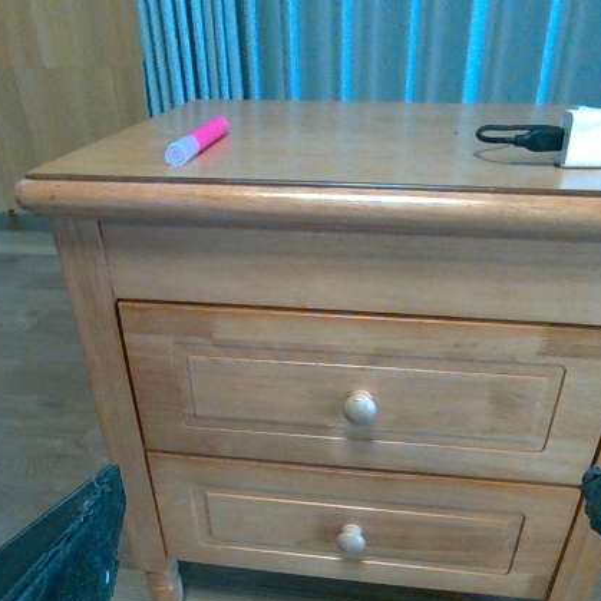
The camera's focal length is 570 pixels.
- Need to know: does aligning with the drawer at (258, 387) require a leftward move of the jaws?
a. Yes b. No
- a. Yes
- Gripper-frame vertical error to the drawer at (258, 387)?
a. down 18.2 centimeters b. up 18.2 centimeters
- a. down 18.2 centimeters
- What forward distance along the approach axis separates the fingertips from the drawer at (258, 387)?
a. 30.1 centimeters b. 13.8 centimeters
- a. 30.1 centimeters
